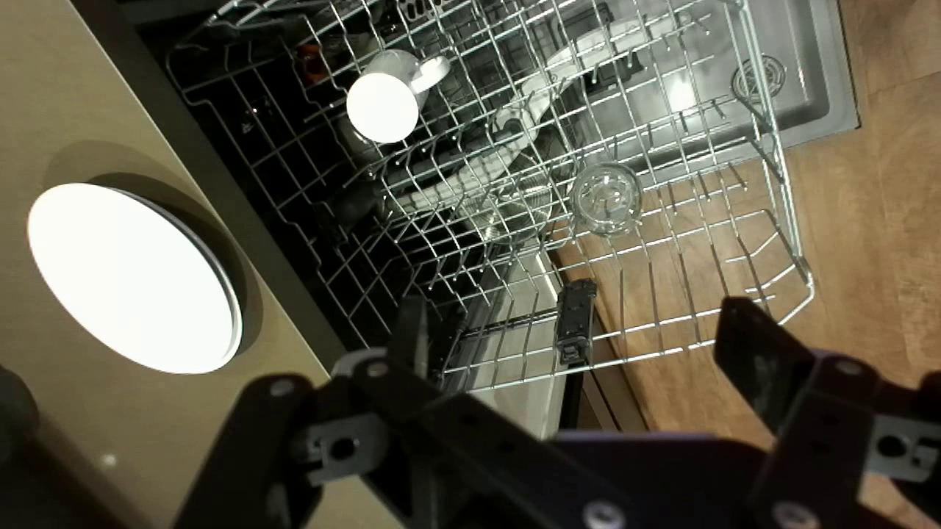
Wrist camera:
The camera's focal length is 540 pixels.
How far should the white cylindrical ceramic mug at (387, 96) move left/right, up/down and forward/back, in the camera's frame, to reach where the dishwasher rack at (266, 67) is?
(A) left by 176mm, then up by 73mm, then forward by 110mm
(B) right by 176mm, then up by 73mm, then forward by 110mm
(C) right by 176mm, then down by 73mm, then forward by 110mm
(D) left by 176mm, then down by 73mm, then forward by 110mm
A
Is the white cylindrical ceramic mug at (387, 96) too broad to fit between fingers with a 41mm opening?
(A) Yes
(B) No
A
